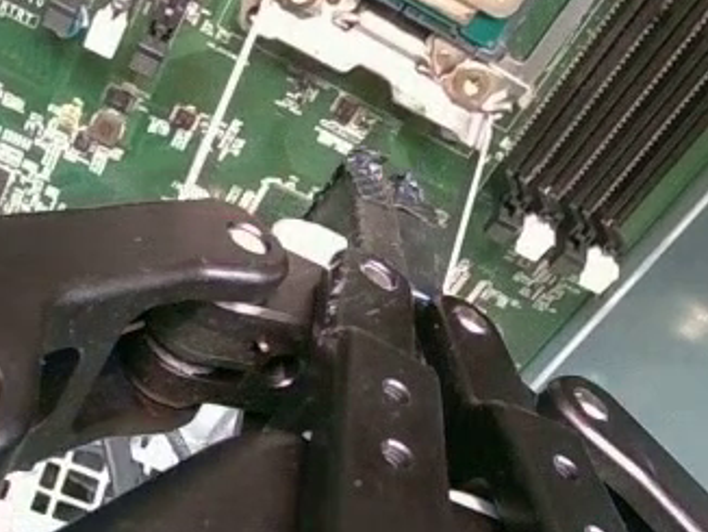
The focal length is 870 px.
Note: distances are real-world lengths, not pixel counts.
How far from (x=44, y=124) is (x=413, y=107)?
0.09 meters

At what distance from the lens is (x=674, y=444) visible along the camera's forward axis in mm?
199

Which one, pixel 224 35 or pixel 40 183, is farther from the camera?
pixel 40 183

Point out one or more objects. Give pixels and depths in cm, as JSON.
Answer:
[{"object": "thin metal-frame cpu cover", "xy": [389, 35], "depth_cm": 19.9}]

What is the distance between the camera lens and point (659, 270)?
0.23 metres

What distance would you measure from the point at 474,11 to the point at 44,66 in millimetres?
104

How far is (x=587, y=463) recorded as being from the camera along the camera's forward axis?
9.9 cm

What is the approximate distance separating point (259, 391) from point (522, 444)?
0.04 meters

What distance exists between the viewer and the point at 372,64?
0.647ft

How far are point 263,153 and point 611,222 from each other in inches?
3.65

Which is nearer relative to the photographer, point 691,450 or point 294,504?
point 294,504

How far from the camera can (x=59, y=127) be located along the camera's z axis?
0.708 feet

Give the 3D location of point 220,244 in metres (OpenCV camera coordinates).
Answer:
(-0.017, -0.003, 0.108)

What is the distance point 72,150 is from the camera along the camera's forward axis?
0.22 m

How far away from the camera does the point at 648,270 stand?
235mm

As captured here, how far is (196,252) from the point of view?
103 millimetres

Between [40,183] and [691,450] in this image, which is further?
[40,183]

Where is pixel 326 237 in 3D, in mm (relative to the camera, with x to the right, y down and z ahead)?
(-5, -5, 140)
